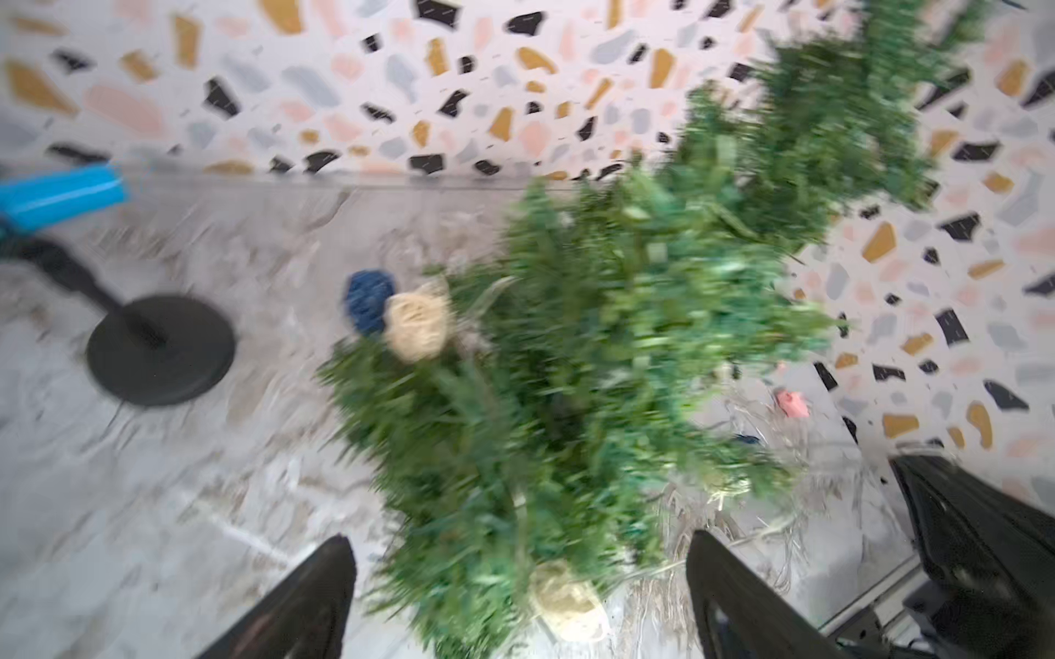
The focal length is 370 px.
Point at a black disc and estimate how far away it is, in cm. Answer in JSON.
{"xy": [166, 374], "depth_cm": 35.6}
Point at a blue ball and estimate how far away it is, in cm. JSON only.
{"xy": [371, 284], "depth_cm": 18.1}
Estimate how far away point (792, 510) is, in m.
0.553
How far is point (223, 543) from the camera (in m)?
0.336
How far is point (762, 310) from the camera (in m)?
0.112
